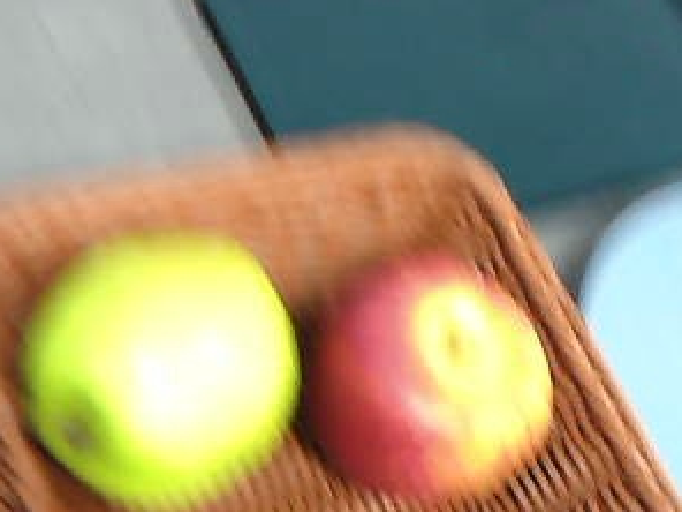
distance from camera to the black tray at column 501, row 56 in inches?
about 19.5 inches
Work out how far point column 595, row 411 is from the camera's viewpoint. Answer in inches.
about 13.1 inches
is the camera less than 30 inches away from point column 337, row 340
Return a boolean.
true
